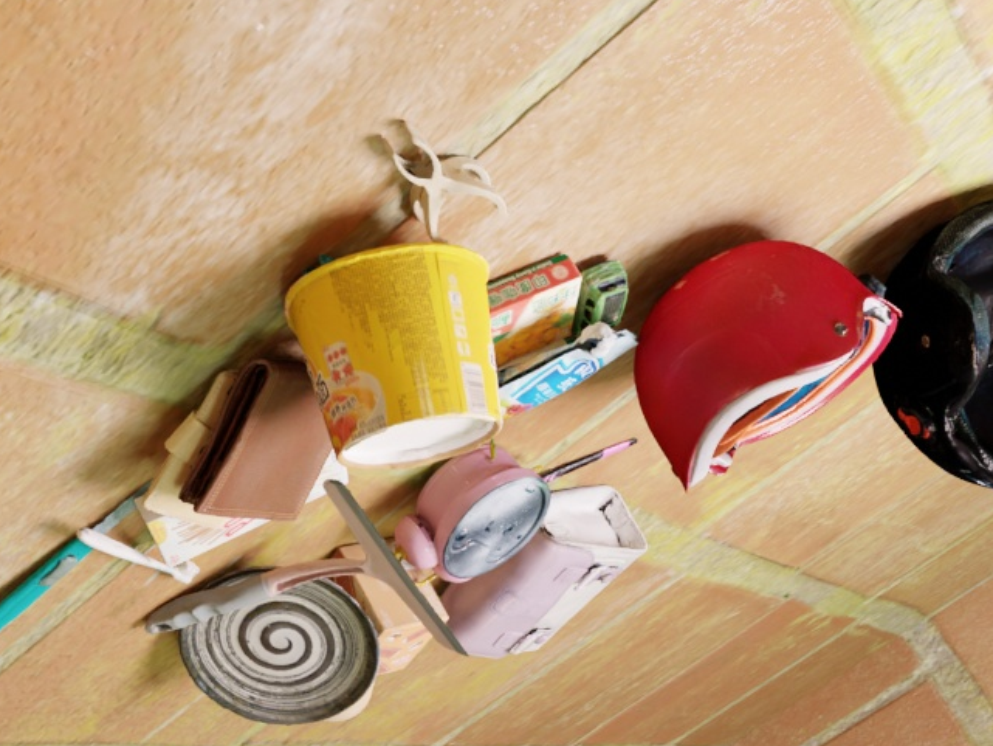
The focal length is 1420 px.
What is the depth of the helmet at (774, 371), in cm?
114.8
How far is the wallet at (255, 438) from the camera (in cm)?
98.1
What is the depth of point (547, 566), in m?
1.397
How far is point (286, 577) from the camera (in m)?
1.163
